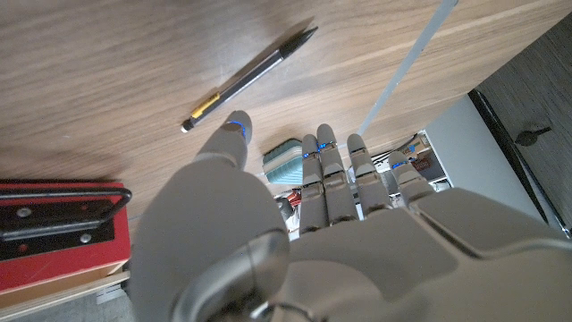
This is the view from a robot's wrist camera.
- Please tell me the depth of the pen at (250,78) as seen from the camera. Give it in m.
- 0.163 meters
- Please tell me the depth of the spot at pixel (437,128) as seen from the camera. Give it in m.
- 1.413 meters
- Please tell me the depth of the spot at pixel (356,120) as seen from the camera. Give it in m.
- 0.322 meters
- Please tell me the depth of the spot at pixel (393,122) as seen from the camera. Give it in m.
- 0.388 meters
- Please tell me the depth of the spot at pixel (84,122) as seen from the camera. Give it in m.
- 0.157 meters
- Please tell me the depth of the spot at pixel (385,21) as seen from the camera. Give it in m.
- 0.162 meters
